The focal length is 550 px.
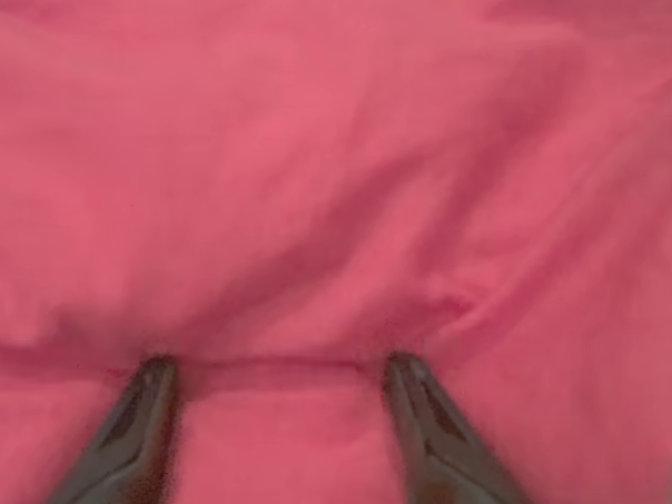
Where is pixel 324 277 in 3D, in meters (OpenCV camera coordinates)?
(-0.002, 0.005, 0.097)

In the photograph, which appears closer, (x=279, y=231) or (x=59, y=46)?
(x=279, y=231)

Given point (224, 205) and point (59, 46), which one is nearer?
point (224, 205)

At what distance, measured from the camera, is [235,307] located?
95 millimetres

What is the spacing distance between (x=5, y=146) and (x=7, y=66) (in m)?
0.021

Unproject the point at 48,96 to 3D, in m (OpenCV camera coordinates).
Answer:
(-0.059, -0.032, 0.111)

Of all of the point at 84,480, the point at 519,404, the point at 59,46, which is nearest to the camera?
the point at 84,480

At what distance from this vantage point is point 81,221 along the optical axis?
0.097 metres

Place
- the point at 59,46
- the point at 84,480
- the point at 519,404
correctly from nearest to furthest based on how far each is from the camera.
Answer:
the point at 84,480 < the point at 519,404 < the point at 59,46

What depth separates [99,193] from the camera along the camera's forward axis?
10.0 cm

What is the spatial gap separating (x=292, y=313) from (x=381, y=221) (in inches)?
0.89

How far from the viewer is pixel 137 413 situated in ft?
0.275

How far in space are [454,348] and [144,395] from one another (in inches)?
2.18

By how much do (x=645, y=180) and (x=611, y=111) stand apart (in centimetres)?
2.0

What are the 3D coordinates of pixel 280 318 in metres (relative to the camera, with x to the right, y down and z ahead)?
(-0.010, 0.012, 0.097)

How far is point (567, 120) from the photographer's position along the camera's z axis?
0.111 metres

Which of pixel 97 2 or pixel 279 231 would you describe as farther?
pixel 97 2

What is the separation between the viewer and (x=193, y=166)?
0.329 ft

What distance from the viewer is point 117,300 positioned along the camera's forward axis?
0.091 meters

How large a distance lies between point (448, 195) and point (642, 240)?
0.032 meters

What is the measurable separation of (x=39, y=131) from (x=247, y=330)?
2.32 inches

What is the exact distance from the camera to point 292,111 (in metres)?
0.105

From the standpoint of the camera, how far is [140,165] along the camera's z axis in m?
0.101
